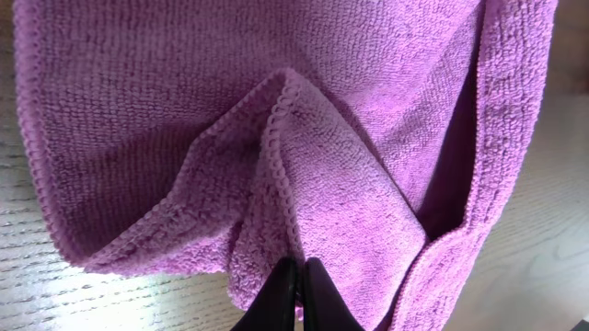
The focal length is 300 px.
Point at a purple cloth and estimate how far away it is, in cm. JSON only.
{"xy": [256, 131], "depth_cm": 10.7}
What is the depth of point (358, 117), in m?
0.137
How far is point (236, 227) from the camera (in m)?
0.114
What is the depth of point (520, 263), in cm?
33.2
